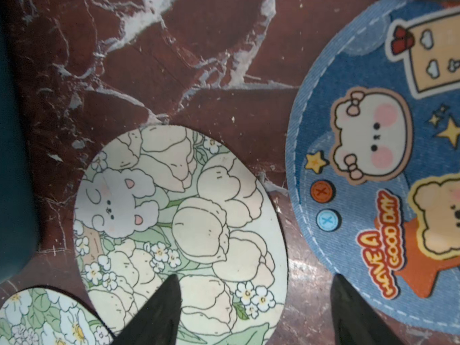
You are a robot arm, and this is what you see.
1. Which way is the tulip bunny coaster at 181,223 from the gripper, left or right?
For the tulip bunny coaster at 181,223, it's left.
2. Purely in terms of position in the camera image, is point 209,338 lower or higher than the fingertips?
In the camera image, point 209,338 appears lower than the fingertips.
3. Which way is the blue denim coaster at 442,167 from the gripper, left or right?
For the blue denim coaster at 442,167, it's right.
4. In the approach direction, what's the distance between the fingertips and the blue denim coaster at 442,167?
4.6cm along the approach axis.
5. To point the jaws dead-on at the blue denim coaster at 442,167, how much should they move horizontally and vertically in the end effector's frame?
It's 10.3cm right and 2.8cm up.
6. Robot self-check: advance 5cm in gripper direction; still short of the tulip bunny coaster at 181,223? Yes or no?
Yes
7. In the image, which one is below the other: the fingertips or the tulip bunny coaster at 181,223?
In the image, the fingertips are below the tulip bunny coaster at 181,223.
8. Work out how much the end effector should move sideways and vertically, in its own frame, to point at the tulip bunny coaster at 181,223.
Shift 5.4cm left and 2.8cm down.
